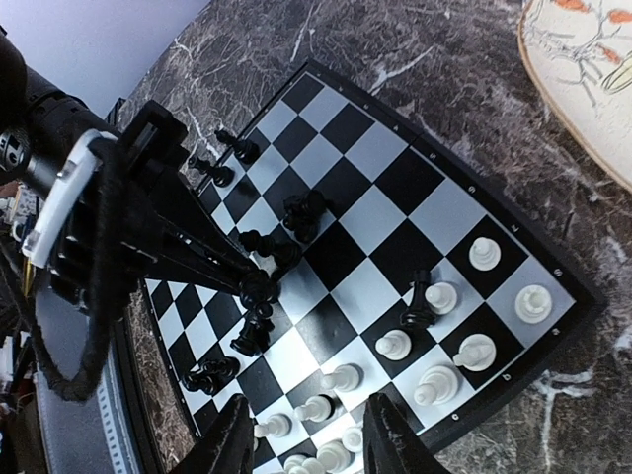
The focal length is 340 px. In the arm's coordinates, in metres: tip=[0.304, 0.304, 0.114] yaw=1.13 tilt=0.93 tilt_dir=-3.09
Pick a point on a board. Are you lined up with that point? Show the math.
Board: pixel (409, 209)
Spot straight below the gripper: (396, 383)
Offset right in the picture ≈ 0.014 m
Offset up in the picture ≈ 0.094 m
Picture right, in the arm's axes = (cos(yaw), sin(yaw)) = (cos(1.13), sin(1.13)) = (0.427, 0.904)
Picture up, in the arm's axes = (-sin(yaw), cos(yaw)) = (-0.904, 0.427)
Move = offset right · picture right + offset up · picture up = 0.014 · (0.427, 0.904) + 0.094 · (-0.904, 0.427) = (-0.079, 0.053) m
New position = tip + move = (0.304, 0.304) + (-0.079, 0.053) = (0.225, 0.357) m
Distance to move = √((-0.079)² + 0.053²) = 0.095 m
Lined up (within 0.02 m)? 0.095 ≥ 0.02, so no
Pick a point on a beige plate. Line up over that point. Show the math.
Beige plate: pixel (563, 46)
Spot straight below the gripper: (396, 383)
Offset right in the picture ≈ 0.141 m
Offset up in the picture ≈ 0.182 m
Picture right, in the arm's axes = (cos(yaw), sin(yaw)) = (cos(1.13), sin(1.13)) = (0.427, 0.904)
Picture up, in the arm's axes = (-sin(yaw), cos(yaw)) = (-0.904, 0.427)
Move = offset right · picture right + offset up · picture up = 0.141 · (0.427, 0.904) + 0.182 · (-0.904, 0.427) = (-0.104, 0.205) m
New position = tip + move = (0.304, 0.304) + (-0.104, 0.205) = (0.200, 0.509) m
Distance to move = √((-0.104)² + 0.205²) = 0.230 m
Lined up to begin with (within 0.02 m)? 0.230 ≥ 0.02, so no
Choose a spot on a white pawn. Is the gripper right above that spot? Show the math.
White pawn: pixel (393, 345)
Spot straight below the gripper: (396, 383)
Offset right in the picture ≈ 0.001 m
Offset up in the picture ≈ 0.021 m
Picture right, in the arm's axes = (cos(yaw), sin(yaw)) = (cos(1.13), sin(1.13)) = (0.427, 0.904)
Picture up, in the arm's axes = (-sin(yaw), cos(yaw)) = (-0.904, 0.427)
Move = offset right · picture right + offset up · picture up = 0.001 · (0.427, 0.904) + 0.021 · (-0.904, 0.427) = (-0.019, 0.010) m
New position = tip + move = (0.304, 0.304) + (-0.019, 0.010) = (0.285, 0.314) m
Distance to move = √((-0.019)² + 0.010²) = 0.021 m
Lined up (within 0.02 m)? 0.021 ≥ 0.02, so no
